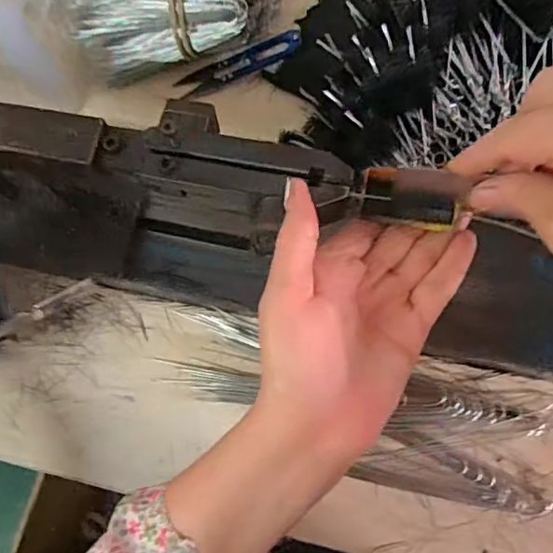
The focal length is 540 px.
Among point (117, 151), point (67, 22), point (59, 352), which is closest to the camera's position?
point (117, 151)

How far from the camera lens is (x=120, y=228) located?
42.5 cm

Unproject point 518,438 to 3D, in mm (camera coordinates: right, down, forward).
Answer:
(186, 127, 410)

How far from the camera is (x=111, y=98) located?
514 millimetres

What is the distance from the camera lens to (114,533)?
27.5 centimetres

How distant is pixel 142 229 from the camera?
0.423 metres

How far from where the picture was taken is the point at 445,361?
1.409ft

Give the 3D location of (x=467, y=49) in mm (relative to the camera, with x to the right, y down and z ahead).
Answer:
(142, -165, 439)

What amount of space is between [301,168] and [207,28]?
0.801ft

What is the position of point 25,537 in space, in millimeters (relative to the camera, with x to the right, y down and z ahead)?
(-381, 397, 764)

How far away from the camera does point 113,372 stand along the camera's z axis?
439 millimetres

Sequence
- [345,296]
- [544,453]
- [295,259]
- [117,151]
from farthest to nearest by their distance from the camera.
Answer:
[544,453] > [117,151] > [345,296] > [295,259]

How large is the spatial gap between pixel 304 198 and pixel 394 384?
0.330ft

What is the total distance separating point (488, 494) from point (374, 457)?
0.088 metres

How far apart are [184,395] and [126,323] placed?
8.1 centimetres

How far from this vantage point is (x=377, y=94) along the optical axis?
1.393 ft

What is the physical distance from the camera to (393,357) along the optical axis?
27.3 cm

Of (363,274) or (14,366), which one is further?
(14,366)

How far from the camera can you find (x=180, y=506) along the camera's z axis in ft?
0.873

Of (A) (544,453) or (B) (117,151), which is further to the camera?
(A) (544,453)

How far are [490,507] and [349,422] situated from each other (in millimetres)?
214

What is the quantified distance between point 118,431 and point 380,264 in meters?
0.257
